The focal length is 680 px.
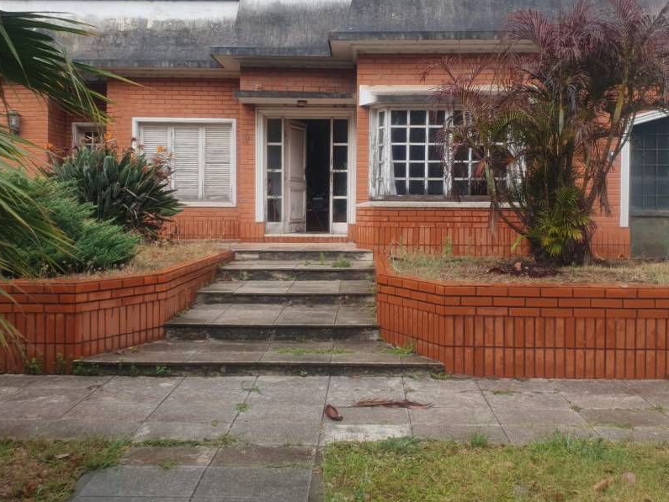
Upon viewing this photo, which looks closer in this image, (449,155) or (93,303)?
(93,303)

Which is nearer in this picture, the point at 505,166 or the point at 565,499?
the point at 565,499

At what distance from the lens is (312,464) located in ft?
13.3

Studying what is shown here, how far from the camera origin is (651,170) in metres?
10.7

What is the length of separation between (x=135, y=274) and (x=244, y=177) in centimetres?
542

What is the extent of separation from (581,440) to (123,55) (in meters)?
11.0

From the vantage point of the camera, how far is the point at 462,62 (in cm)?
962

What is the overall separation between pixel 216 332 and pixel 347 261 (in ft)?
9.63

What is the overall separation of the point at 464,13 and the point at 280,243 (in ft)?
15.4

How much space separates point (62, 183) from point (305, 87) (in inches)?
196

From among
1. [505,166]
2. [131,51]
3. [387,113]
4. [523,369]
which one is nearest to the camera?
[523,369]

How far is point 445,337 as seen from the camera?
5.88 metres

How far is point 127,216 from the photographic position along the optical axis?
8541 mm

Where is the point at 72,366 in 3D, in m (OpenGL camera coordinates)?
(-2.26, -1.00, -5.94)

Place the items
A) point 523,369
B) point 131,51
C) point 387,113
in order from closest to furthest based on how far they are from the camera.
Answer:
point 523,369, point 387,113, point 131,51

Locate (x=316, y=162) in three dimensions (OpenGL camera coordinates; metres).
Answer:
(-0.34, 1.72, -13.13)

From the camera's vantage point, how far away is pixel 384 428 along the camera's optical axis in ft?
15.1

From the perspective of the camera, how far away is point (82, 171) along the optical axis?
8467 millimetres

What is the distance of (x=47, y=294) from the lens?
5922 mm

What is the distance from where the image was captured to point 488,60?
28.8 ft

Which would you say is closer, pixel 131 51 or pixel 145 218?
pixel 145 218

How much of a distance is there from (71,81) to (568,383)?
4.46 m

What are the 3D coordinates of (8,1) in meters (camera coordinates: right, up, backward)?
(-6.28, 4.83, -13.12)
